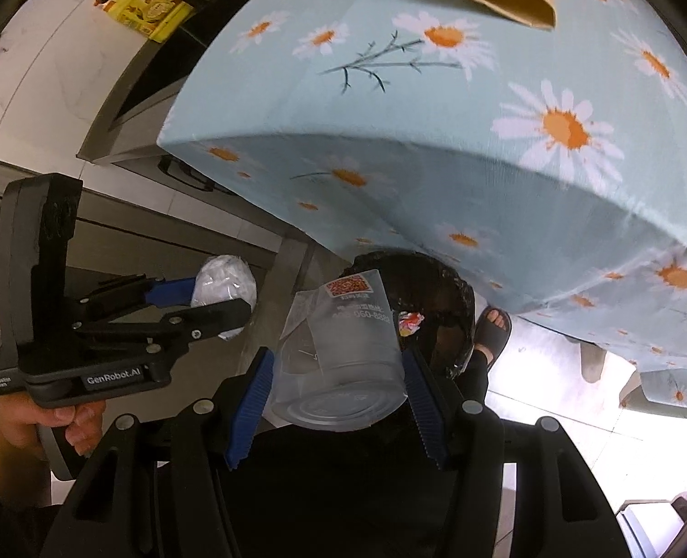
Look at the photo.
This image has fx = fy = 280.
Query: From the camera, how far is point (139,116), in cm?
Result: 25.8 cm
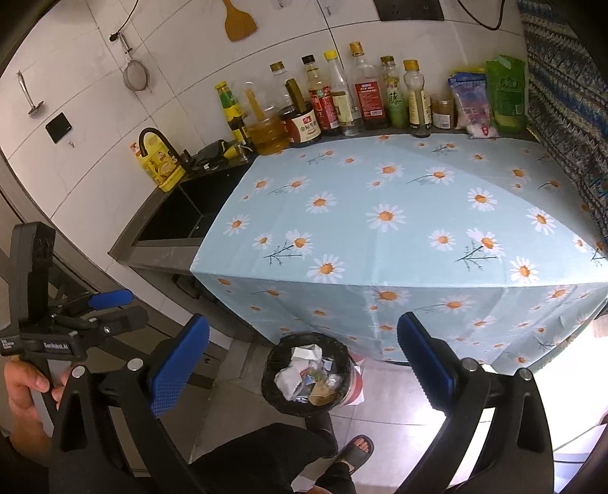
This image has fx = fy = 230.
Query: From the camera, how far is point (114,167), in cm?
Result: 61.8 cm
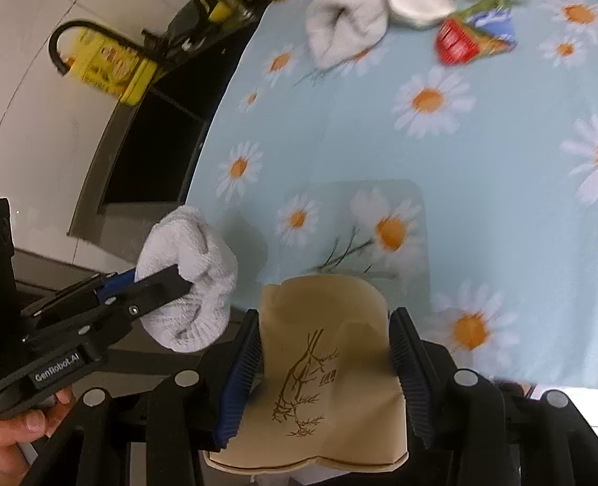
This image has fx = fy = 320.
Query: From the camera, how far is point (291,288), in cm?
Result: 10.2 cm
